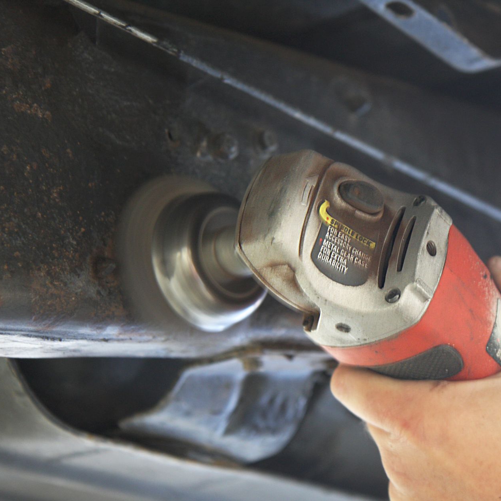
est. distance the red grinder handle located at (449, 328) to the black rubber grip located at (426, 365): 2.2 cm
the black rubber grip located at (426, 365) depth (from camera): 40.9 cm
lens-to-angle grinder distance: 37.7 cm
